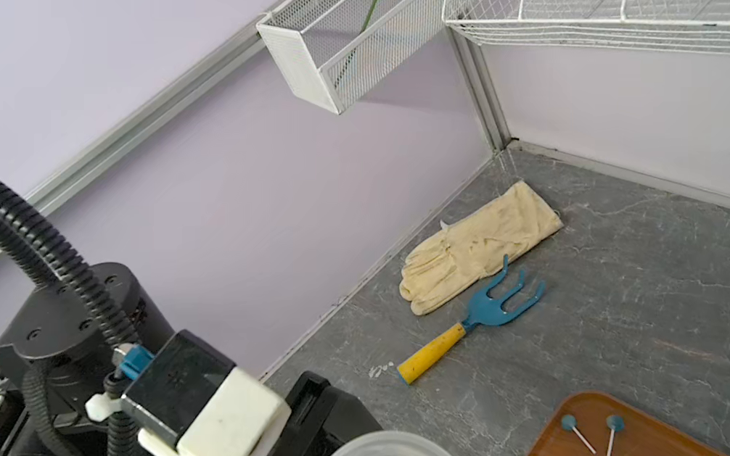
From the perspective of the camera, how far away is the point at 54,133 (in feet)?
1.96

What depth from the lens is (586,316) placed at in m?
0.57

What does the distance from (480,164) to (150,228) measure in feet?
1.90

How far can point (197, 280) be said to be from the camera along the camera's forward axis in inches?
28.27

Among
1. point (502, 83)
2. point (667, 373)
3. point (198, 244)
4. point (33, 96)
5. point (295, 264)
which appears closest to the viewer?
point (667, 373)

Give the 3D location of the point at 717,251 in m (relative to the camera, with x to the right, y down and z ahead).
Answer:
(0.400, 0.027, 0.552)

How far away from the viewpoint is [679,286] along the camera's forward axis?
543 mm

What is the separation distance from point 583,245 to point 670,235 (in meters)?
0.10

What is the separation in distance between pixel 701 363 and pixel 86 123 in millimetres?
731

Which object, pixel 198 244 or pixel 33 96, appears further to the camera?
pixel 198 244

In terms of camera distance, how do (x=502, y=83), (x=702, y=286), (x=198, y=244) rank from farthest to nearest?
(x=502, y=83) > (x=198, y=244) > (x=702, y=286)

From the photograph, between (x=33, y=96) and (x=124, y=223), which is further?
(x=124, y=223)

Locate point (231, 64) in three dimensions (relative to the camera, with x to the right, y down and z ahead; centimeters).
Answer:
(-17.5, -19.8, 65.4)

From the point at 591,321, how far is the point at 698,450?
0.554 ft

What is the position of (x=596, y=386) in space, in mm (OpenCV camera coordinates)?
(245, 158, 509)

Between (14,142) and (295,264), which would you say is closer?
(14,142)

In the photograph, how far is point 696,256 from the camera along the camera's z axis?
1.837 ft

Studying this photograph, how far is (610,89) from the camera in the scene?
25.96 inches

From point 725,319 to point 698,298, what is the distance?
0.111 ft

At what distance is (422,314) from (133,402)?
0.56 m

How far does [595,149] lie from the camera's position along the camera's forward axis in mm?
756

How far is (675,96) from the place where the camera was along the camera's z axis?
1.928 feet

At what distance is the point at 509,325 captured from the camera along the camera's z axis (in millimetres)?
616
